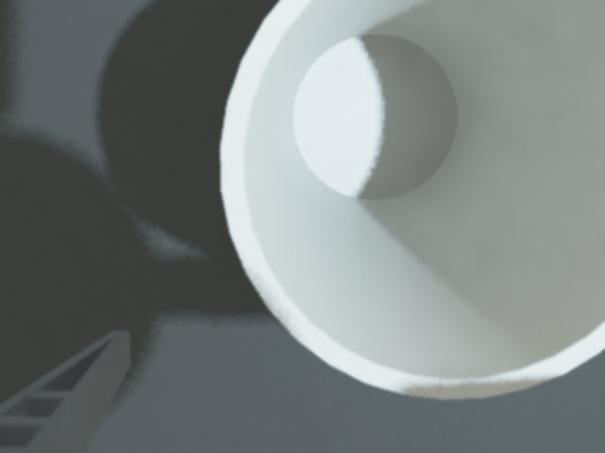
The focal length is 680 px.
**Question:** What up/down adjustment of the end effector, in its own frame, centers it on the cup near column 463, row 153? Report lengths in millimetres. Number only. Count down as positive.
**Answer:** -23

**Question:** How far does the hand have to reach forward to get level with the cup near column 463, row 153? Report lengths in millimetres. Number only.
**Answer:** 59

**Question:** Should the jaws be shifted right to match up with the cup near column 463, row 153?
**Answer:** yes

**Question:** Checking: how far is the spot at pixel column 371, row 11 from my camera right now? Report lengths in millimetres. Number only.
**Answer:** 137

**Question:** which direction should the robot hand go, and how much, to face the spot at pixel column 371, row 11 straight on
Report lengths in millimetres. Number only. Positive means right and down.
**Answer:** [0, -57]

